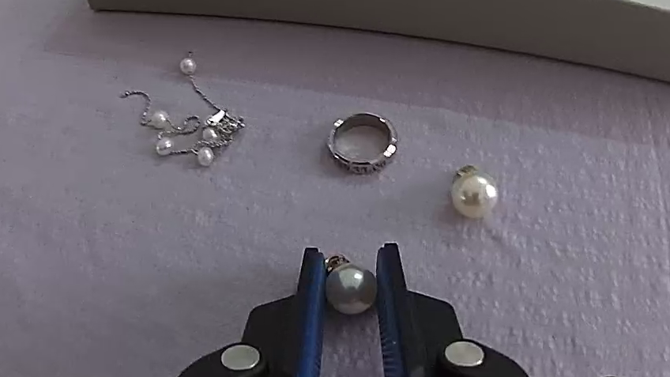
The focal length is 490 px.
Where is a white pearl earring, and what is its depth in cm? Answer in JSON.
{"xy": [473, 194], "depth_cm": 13.3}
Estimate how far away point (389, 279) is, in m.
0.105
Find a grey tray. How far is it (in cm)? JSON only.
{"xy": [430, 22], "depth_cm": 17.7}
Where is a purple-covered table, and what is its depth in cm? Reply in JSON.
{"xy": [668, 337], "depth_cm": 10.8}
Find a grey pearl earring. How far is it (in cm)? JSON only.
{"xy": [349, 288], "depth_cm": 11.8}
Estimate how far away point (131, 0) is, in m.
0.205
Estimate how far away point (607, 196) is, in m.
0.139
